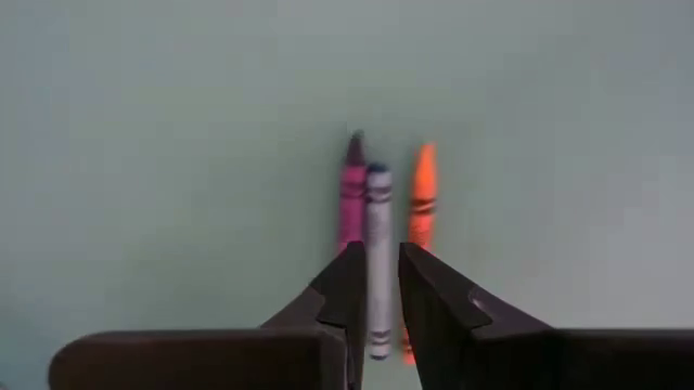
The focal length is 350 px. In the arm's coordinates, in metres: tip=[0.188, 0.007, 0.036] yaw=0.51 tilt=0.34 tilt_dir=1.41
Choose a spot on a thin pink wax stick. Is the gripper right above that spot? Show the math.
Thin pink wax stick: at (352, 195)
Where the gripper would land: (349, 231)
Error right in the picture ≈ 0.001 m
Error up in the picture ≈ 0.017 m
Picture right, in the arm's axes = (cos(yaw), sin(yaw)) = (cos(0.51), sin(0.51)) = (0.873, 0.488)
Picture up, in the arm's axes = (-sin(yaw), cos(yaw)) = (-0.488, 0.873)
Move = error right · picture right + error up · picture up = 0.001 · (0.873, 0.488) + 0.017 · (-0.488, 0.873) = (-0.007, 0.015) m
Goal = tip + move = (0.188, 0.007) + (-0.007, 0.015) = (0.181, 0.022) m
Distance to move = √((-0.007)² + 0.015²) = 0.017 m
Lined up (within 0.02 m)? 0.017 < 0.02, so yes
